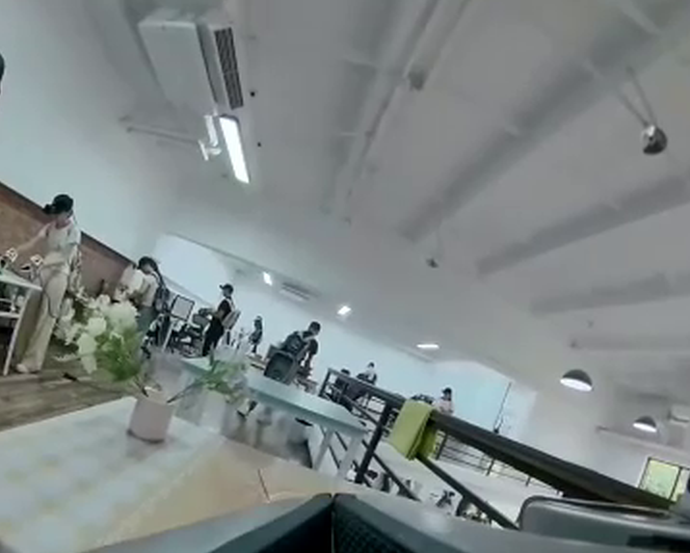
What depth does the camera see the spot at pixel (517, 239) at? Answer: 152.6 in.
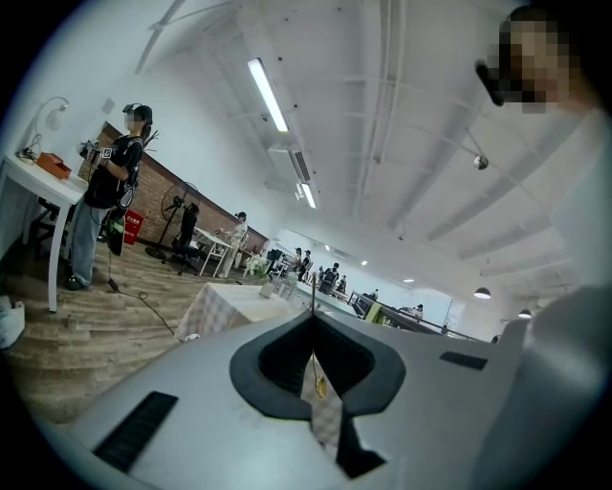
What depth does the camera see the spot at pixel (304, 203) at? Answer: 200.4 in.
